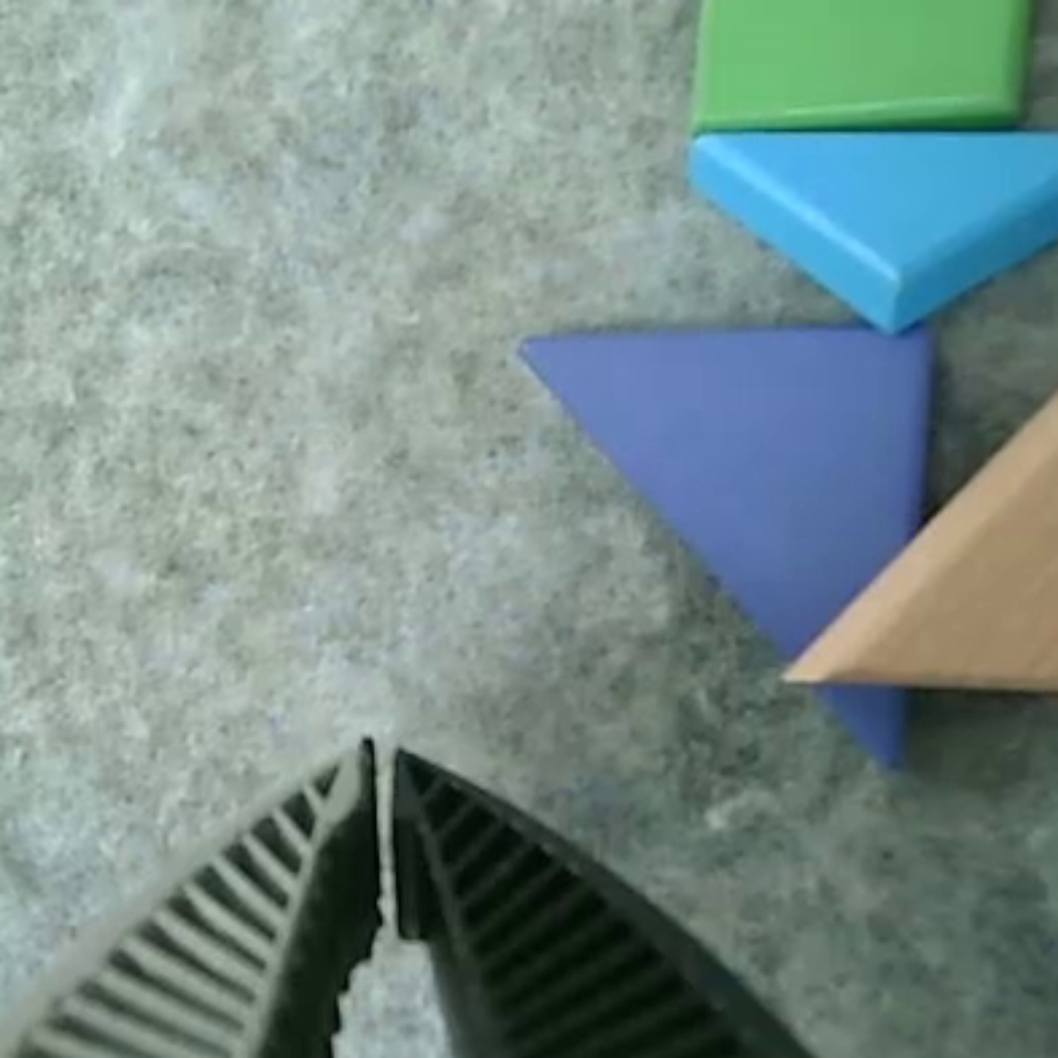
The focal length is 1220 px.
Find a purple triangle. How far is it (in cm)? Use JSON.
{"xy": [768, 477], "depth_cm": 12.6}
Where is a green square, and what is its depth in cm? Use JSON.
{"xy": [862, 52], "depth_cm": 12.4}
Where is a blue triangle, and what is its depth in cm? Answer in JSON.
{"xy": [916, 208], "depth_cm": 12.0}
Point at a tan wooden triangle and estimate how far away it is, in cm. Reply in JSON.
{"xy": [997, 572], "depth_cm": 11.4}
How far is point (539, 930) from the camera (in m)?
0.10
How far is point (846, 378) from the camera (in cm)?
12.5
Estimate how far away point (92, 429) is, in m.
0.15
